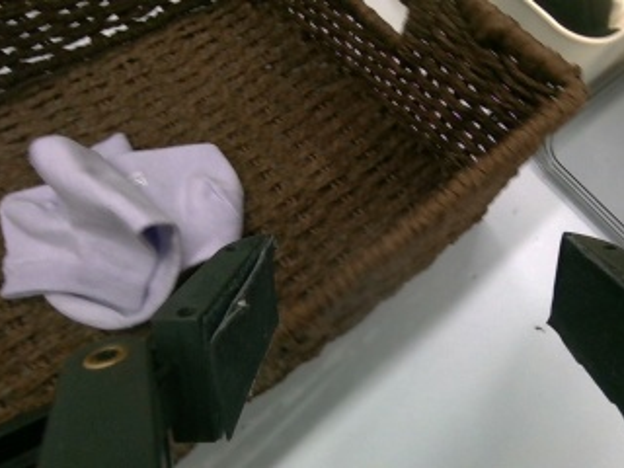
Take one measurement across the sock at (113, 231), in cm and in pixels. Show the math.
Real size ≈ 12.6 cm
Edges: (2, 231), (240, 231)
Size in pixels = 240 - 2 = 238 px
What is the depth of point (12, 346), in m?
0.213
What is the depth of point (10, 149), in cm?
25.2
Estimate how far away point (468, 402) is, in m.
0.228
